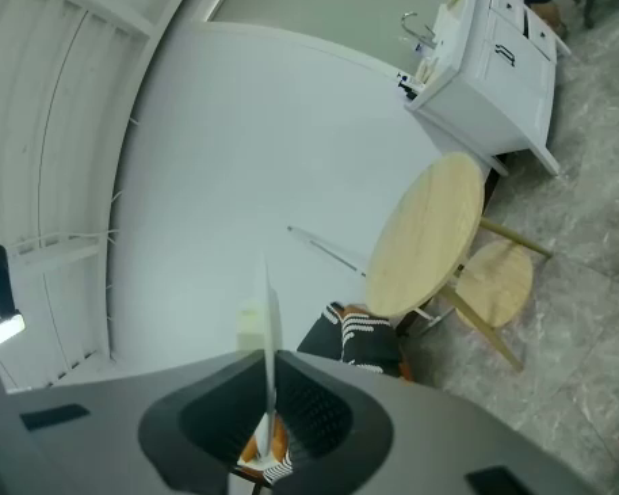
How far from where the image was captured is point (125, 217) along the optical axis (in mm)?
1398

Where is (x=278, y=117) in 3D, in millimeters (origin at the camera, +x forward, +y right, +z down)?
(1158, -176, -821)

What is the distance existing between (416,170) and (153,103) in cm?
199.3

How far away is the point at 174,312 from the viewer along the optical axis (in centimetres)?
157.3

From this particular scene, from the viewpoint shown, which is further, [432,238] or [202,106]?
[202,106]

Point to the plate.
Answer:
(268, 318)

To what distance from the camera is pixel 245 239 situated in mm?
1359

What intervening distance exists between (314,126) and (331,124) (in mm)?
100

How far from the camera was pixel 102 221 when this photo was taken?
1.298 metres

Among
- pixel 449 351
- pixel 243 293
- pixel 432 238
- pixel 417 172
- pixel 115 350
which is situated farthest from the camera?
pixel 115 350

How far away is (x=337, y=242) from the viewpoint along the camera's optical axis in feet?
4.320

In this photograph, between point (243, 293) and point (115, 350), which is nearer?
point (243, 293)

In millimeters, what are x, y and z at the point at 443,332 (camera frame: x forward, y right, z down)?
(1115, 835, 510)

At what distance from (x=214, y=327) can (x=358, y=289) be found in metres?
1.221

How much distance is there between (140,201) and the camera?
1.352 meters

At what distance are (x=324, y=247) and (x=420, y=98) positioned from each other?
3.430 feet

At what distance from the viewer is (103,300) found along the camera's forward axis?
1550 millimetres

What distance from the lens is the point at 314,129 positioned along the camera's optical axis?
3.822ft

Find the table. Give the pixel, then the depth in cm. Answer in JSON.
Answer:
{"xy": [430, 235], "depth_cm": 54.5}
